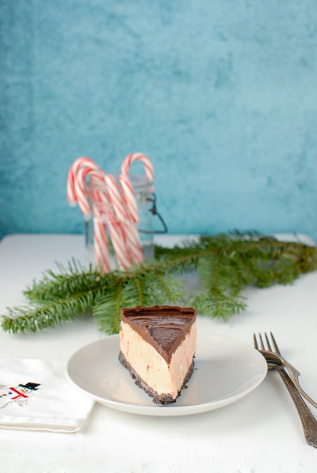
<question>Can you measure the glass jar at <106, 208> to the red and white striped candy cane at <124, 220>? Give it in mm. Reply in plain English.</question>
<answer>Roughly 42 mm in a straight line.</answer>
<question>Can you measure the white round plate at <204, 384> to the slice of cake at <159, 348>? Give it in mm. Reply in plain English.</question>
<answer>Roughly 68 mm in a straight line.</answer>
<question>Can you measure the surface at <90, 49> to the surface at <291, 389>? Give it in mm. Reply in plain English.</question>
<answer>Roughly 844 mm in a straight line.</answer>
